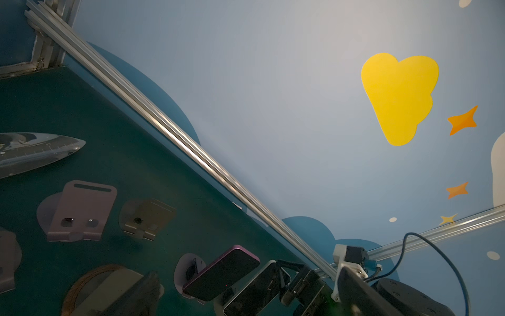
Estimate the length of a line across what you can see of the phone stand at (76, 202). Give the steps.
True size ≈ 8.8 cm
Edges: (75, 240), (77, 180)
Size in the image = √((77 - 75)² + (240 - 180)²) = 60 px
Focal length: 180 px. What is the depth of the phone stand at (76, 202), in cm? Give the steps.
Distance = focal length × true size / size in the image = 180 × 8.8 / 60 = 26.4 cm
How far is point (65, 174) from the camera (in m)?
0.309
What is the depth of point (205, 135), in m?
0.497
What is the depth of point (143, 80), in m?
0.423
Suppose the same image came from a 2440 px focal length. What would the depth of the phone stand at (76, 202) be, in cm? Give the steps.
Distance = focal length × true size / size in the image = 2440 × 8.8 / 60 = 357.9 cm
